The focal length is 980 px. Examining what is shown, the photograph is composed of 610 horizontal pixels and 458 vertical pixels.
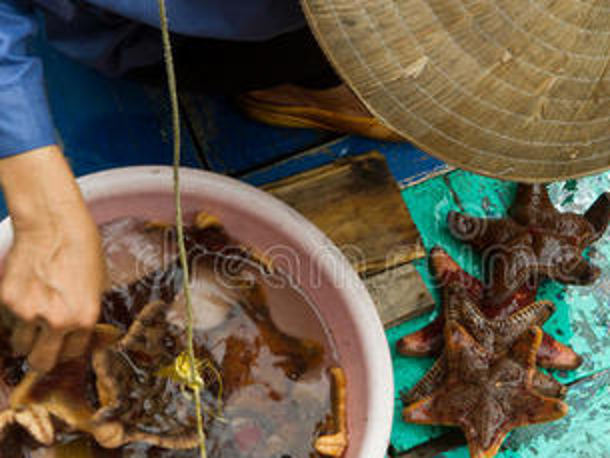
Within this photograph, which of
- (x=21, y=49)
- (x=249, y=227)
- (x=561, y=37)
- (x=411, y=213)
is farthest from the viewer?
(x=411, y=213)

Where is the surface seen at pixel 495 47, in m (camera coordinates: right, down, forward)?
(0.29, -0.28, 1.50)

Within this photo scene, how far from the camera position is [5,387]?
216 cm

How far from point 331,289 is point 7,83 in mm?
800

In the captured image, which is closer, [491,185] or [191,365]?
[191,365]

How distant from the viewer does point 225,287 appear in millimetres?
2279

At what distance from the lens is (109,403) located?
213cm

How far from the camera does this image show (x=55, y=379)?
7.01 ft

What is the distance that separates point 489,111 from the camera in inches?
61.1

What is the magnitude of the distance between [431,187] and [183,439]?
3.09ft

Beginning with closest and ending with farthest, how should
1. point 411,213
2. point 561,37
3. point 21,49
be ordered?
1. point 561,37
2. point 21,49
3. point 411,213

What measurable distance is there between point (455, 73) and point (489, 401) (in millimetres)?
1030

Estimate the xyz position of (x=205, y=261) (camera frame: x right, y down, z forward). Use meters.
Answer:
(-0.23, 0.07, 2.26)

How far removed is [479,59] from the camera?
1.51 meters

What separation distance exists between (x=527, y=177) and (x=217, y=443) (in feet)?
3.25

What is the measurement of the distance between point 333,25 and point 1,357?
3.59ft

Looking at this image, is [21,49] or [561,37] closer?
[561,37]

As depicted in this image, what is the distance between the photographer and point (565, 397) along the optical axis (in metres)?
2.50

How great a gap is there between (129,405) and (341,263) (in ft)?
1.84

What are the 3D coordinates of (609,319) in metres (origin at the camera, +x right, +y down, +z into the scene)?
(0.81, 0.24, 2.58)

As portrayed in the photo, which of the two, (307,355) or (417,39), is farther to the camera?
(307,355)

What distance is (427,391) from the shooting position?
94.5 inches

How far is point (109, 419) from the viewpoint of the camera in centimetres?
213
